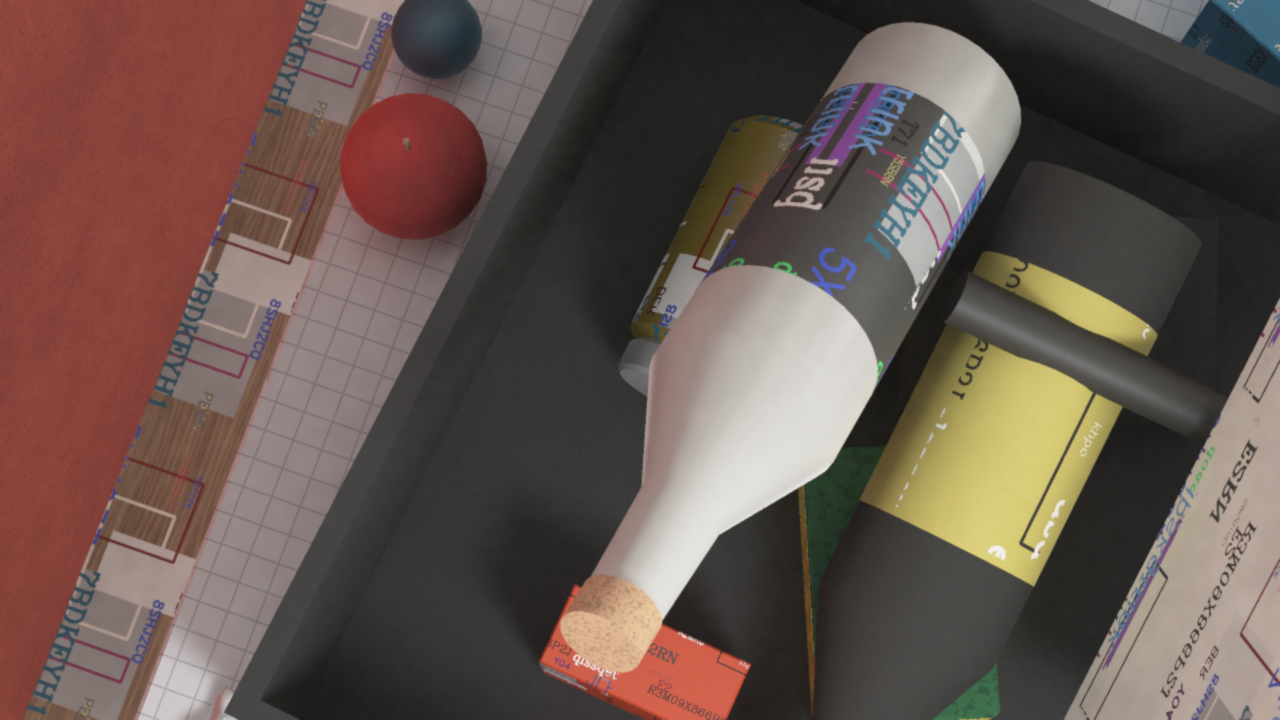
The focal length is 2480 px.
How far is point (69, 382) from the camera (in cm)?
156.0
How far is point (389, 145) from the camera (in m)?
1.039
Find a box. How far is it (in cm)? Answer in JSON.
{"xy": [659, 679], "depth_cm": 98.9}
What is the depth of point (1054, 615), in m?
1.056
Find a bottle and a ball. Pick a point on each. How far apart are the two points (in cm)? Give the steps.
Bottle: at (800, 314), depth ≈ 88.4 cm
Ball: at (436, 36), depth ≈ 106.9 cm
Difference in the image plane ≈ 19.0 cm
Depth difference = 106.9 - 88.4 = 18.5 cm
Total distance = sqrt(difference in the image plane^2 + depth difference^2) = sqrt(19.0^2 + 18.5^2) = 26.5 cm
